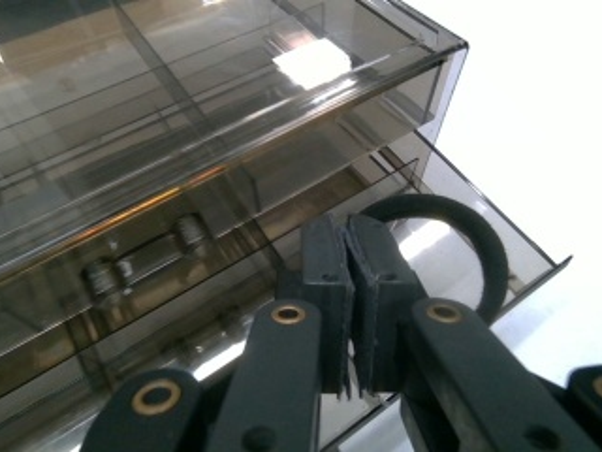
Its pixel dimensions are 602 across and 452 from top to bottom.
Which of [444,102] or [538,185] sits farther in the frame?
[538,185]

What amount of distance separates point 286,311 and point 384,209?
1.87 inches

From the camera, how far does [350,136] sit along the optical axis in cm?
13.5

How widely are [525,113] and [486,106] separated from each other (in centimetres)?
2.5

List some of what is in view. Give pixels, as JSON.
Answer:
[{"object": "black ring", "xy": [452, 234]}, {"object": "open drawer", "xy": [501, 242]}]

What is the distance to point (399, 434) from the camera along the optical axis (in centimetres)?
16.4

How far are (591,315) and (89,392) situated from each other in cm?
22.6

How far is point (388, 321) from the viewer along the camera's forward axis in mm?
77

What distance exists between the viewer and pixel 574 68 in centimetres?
28.5

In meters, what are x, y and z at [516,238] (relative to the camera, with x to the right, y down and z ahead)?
(0.112, 0.006, 0.212)

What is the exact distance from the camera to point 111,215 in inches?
3.92

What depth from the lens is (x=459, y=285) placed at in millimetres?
199

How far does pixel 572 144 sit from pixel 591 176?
0.025 meters

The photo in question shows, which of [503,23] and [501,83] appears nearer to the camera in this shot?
[501,83]

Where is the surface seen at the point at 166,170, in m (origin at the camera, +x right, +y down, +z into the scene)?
(-0.036, -0.015, 0.107)

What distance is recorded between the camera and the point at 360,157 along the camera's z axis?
14.6cm

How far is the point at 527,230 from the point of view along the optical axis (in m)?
0.215

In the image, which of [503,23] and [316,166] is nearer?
[316,166]
